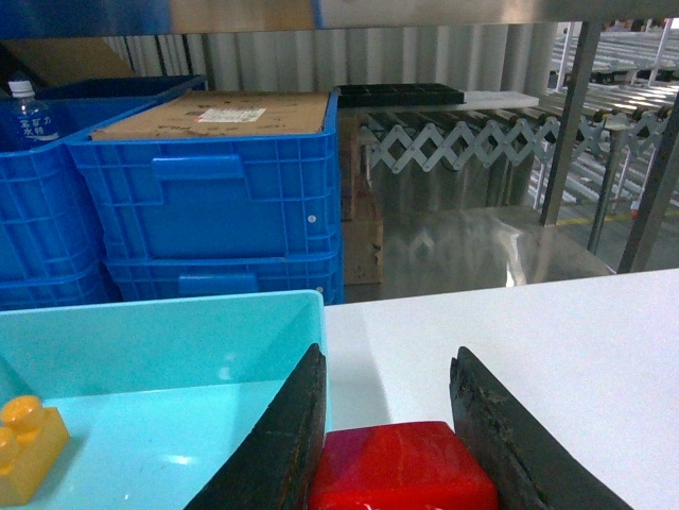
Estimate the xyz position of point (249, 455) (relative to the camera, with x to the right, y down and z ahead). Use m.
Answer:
(-0.015, 0.029, 0.066)

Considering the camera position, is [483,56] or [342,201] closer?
[342,201]

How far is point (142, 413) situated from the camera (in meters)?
0.394

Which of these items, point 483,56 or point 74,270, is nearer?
point 74,270

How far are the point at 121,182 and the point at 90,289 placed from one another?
0.501 ft

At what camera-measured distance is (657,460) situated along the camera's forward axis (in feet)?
1.151

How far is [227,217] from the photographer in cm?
54.1

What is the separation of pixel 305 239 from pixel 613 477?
40.3cm

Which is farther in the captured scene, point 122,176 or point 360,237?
point 360,237

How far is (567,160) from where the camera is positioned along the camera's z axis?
1.264 metres

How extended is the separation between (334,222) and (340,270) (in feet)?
0.350

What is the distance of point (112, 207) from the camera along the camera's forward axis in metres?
0.528

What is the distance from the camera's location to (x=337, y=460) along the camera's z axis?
0.078m

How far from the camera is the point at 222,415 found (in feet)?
1.277

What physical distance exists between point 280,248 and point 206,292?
117 millimetres

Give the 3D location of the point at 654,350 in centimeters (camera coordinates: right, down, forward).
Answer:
(34.0, 9.2, 46.9)

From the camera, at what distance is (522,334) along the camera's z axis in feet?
1.633
